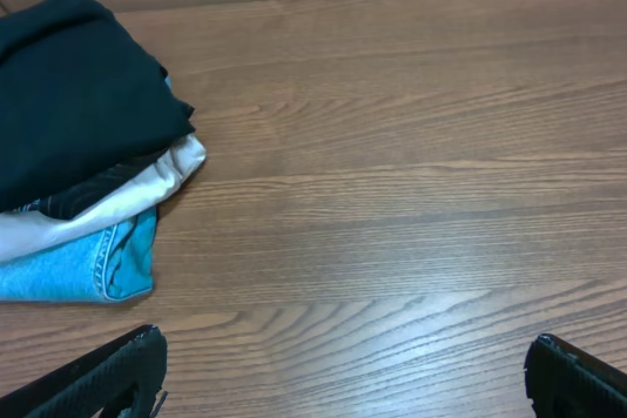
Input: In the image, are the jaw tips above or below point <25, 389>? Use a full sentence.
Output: In the image, the jaw tips are above point <25, 389>.
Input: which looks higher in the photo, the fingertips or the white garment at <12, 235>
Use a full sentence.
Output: The white garment at <12, 235> is higher in the photo.
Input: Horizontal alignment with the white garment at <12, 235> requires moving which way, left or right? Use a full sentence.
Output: From the hand's current position, the white garment at <12, 235> is to the left.
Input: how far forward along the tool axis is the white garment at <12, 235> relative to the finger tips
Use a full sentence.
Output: In the gripper's forward direction, the gap from the tips to the white garment at <12, 235> measures 23.2 centimeters.
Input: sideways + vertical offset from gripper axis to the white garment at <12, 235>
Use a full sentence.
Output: Aligning the claw with the white garment at <12, 235> in the gripper's own frame takes 31.1 centimeters left and 10.0 centimeters down.
